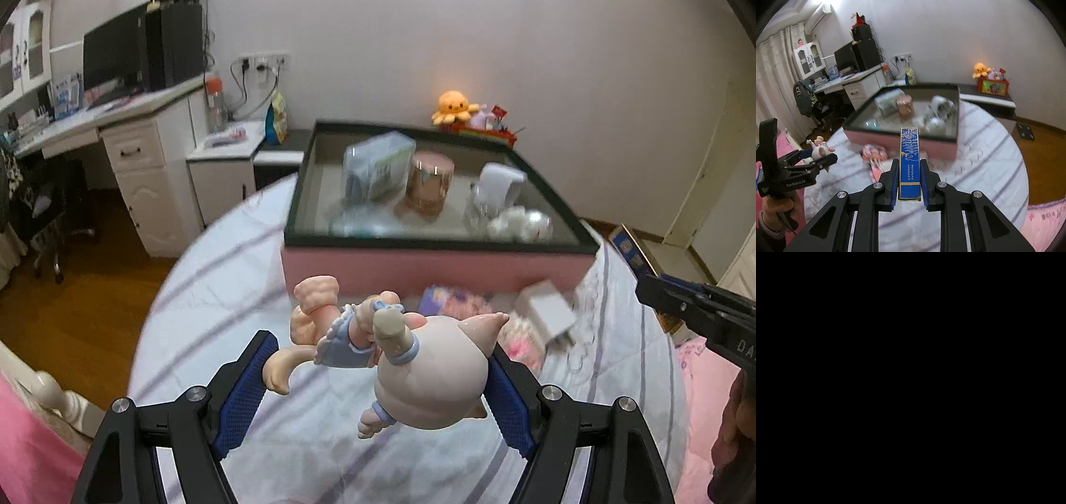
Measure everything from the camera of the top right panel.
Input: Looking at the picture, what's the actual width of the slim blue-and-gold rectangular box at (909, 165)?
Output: 1.8 centimeters.
